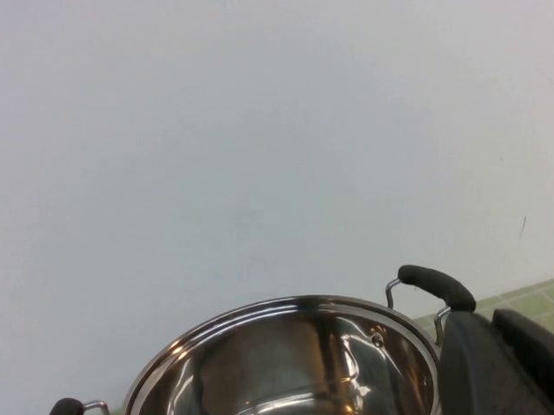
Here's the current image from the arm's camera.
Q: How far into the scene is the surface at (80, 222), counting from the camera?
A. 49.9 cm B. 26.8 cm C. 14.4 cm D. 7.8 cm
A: A. 49.9 cm
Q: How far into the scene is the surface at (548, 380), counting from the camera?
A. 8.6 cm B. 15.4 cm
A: A. 8.6 cm
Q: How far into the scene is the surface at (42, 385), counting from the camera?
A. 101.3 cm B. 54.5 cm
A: B. 54.5 cm
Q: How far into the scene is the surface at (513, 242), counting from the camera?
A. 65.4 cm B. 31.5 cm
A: A. 65.4 cm
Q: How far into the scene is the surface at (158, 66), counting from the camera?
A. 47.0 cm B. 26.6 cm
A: A. 47.0 cm
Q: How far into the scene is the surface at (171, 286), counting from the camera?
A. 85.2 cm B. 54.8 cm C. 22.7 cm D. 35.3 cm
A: B. 54.8 cm
